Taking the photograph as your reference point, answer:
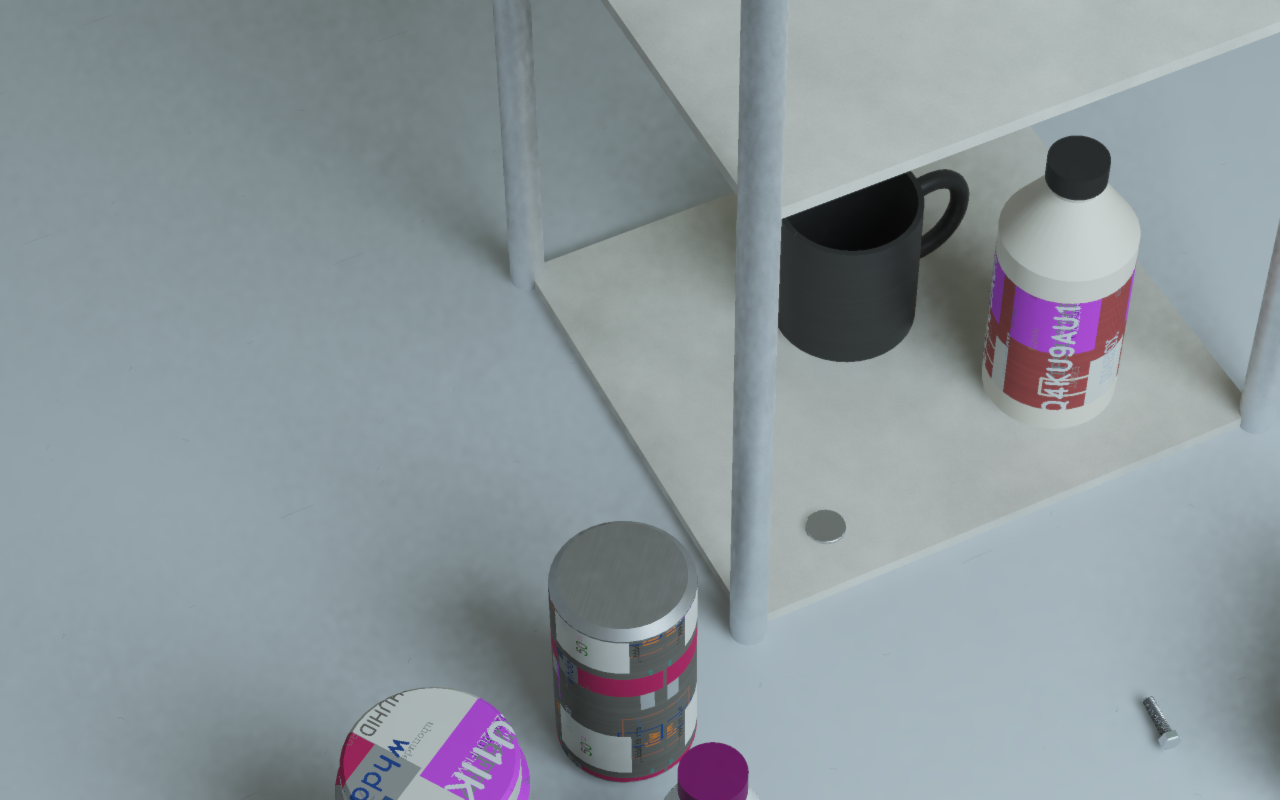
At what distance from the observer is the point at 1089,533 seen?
1.553m

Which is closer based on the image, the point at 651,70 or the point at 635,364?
the point at 651,70

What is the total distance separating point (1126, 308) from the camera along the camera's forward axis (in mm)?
1544

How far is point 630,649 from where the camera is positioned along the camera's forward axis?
1.377 m

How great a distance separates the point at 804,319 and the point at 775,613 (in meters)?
0.166

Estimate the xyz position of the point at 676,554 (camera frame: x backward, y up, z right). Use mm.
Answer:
(-1397, -68, 16)

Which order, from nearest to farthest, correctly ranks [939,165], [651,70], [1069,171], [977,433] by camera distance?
[651,70], [1069,171], [977,433], [939,165]

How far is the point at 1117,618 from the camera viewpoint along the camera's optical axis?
1.521 m

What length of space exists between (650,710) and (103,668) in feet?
0.909

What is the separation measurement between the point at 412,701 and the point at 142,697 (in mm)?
212

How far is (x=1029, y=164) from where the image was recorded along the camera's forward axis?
5.583ft

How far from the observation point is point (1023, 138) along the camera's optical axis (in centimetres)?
171.4

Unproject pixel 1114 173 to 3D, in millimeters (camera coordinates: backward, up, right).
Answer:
(-1706, 122, 256)

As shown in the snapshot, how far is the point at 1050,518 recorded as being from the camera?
1559 mm

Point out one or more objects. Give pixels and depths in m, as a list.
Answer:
- bolt [1161,724]: 1.474 m
- can [624,650]: 1.377 m

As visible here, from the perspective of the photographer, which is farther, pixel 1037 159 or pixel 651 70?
pixel 1037 159

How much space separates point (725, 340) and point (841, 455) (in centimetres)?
9.5

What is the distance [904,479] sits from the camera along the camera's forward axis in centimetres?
156.7
